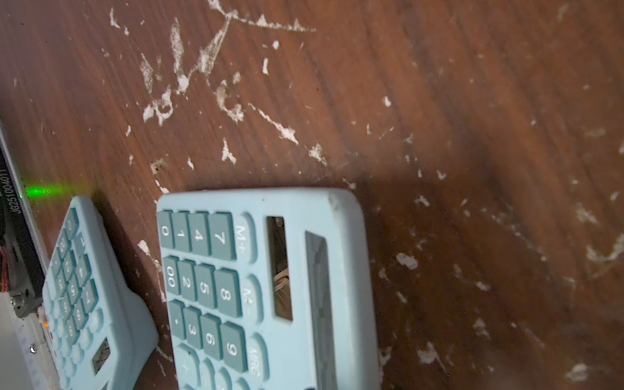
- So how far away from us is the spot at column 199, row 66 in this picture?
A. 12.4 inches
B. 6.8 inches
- B
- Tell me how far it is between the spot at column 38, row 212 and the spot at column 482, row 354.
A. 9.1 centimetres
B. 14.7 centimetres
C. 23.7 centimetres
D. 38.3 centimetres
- D
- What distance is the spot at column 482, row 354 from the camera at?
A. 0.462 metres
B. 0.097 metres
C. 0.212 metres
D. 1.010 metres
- B
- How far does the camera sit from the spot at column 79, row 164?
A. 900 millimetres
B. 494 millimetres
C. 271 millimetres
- C
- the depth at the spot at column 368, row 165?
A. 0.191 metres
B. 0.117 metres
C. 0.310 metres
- B
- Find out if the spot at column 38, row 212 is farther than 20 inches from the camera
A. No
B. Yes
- A
